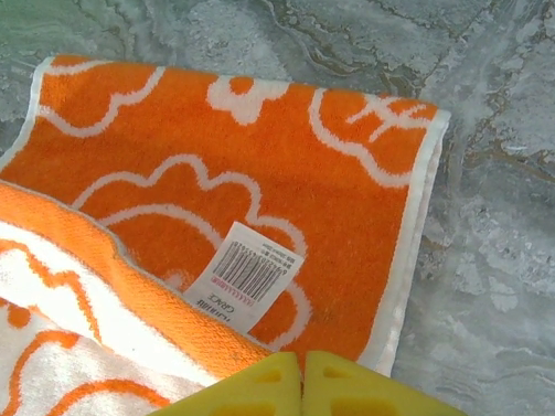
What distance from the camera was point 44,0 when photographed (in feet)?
1.100

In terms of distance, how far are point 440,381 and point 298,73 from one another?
0.608 feet

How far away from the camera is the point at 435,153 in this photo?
0.213 metres

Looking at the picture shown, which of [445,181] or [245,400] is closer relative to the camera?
[245,400]

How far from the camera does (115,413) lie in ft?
0.736

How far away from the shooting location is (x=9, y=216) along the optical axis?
0.166 meters

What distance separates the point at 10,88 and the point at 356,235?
272mm

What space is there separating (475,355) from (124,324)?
153 millimetres

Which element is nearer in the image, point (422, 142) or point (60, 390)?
point (422, 142)

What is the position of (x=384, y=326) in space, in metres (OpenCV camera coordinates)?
(0.050, 0.056, 0.200)

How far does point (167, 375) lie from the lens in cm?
22.3

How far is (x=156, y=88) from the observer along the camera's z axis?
0.867 ft

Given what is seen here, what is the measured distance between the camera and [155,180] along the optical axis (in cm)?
25.3

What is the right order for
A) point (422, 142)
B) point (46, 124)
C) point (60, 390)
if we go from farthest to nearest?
1. point (46, 124)
2. point (60, 390)
3. point (422, 142)

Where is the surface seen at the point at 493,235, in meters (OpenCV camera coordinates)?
(0.106, 0.014, 0.205)

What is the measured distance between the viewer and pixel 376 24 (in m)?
0.256

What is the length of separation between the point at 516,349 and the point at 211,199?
6.64 inches

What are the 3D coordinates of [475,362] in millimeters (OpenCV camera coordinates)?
(91, 71, 192)

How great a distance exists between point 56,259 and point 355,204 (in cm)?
13.6

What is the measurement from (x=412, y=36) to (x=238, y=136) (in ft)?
0.382

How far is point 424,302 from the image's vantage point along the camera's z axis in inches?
8.07

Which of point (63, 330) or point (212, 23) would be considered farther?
point (212, 23)

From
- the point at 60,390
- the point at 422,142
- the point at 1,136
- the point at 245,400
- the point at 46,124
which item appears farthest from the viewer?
the point at 1,136
